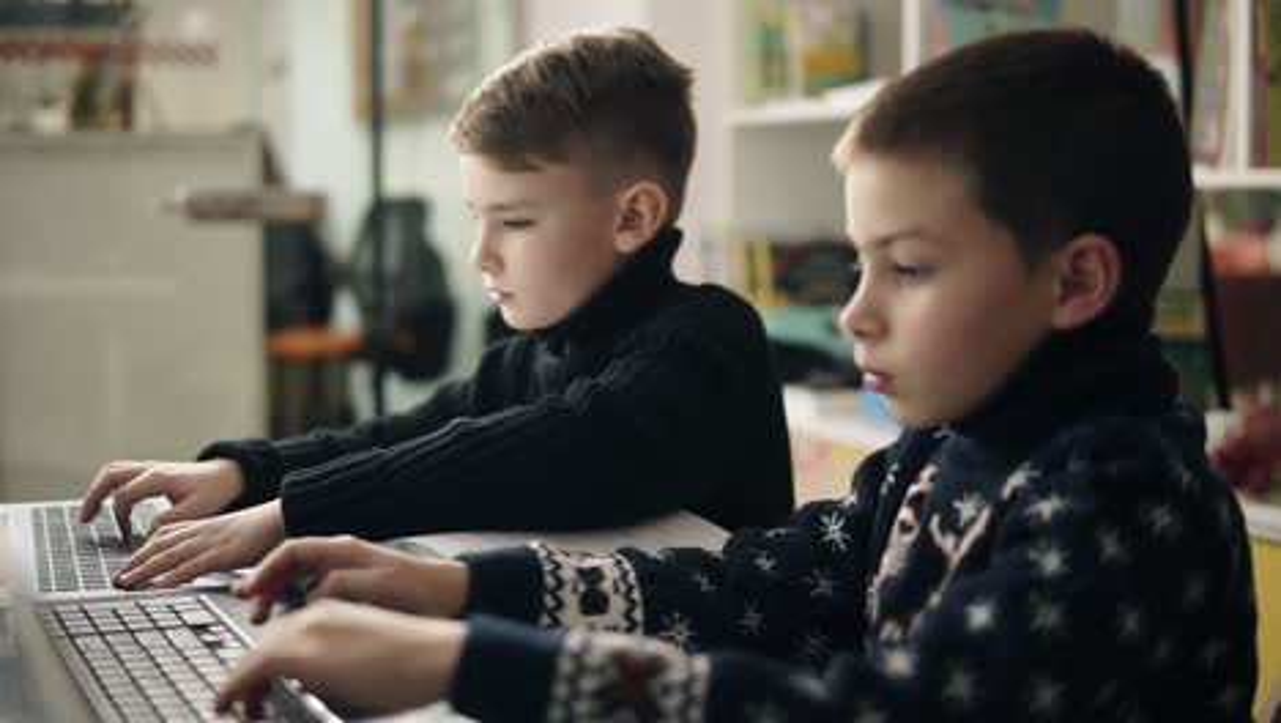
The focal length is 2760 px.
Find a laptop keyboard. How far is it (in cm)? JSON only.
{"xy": [80, 546], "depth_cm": 217.9}
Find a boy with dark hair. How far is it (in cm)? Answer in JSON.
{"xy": [551, 387], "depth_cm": 251.7}
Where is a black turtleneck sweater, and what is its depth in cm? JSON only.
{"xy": [562, 428], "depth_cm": 223.5}
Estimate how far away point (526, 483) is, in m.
2.199
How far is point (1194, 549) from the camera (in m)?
1.685
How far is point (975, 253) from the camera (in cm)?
177.1
